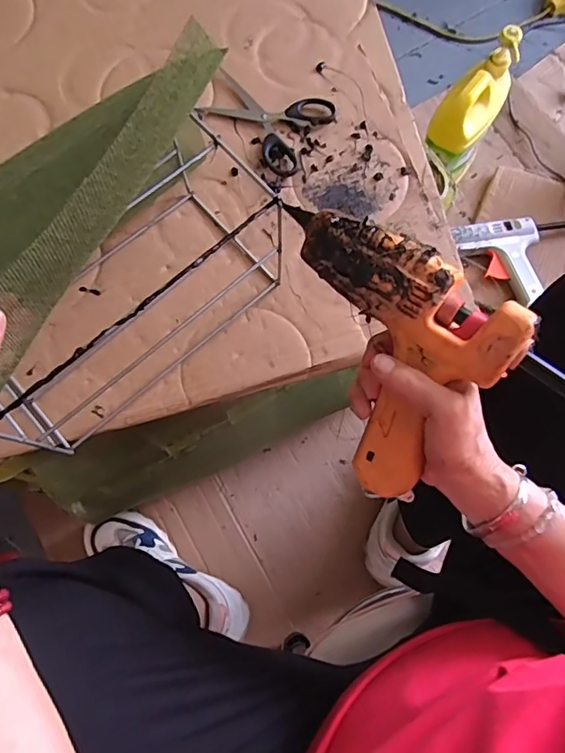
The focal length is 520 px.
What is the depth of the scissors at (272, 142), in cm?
54.6
